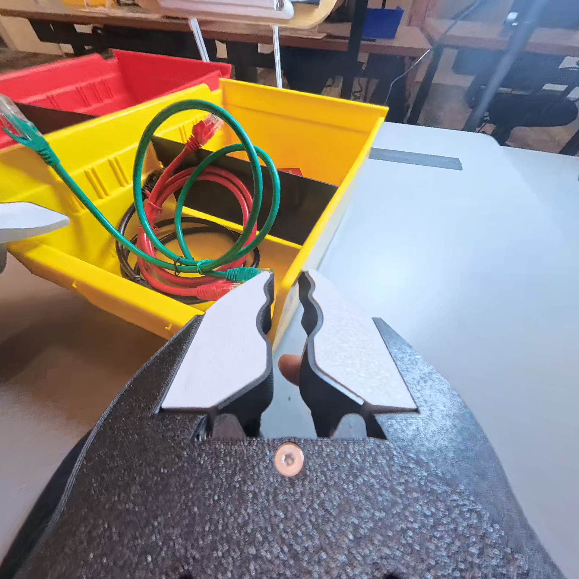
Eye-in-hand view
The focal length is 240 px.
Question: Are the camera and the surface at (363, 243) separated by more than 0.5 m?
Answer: No.

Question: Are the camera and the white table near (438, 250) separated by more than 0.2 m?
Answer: Yes.

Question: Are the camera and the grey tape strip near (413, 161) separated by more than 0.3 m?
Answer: Yes.

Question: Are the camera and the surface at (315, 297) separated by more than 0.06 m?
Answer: Yes.

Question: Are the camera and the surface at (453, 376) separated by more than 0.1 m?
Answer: Yes.

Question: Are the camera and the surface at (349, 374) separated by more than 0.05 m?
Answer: Yes.

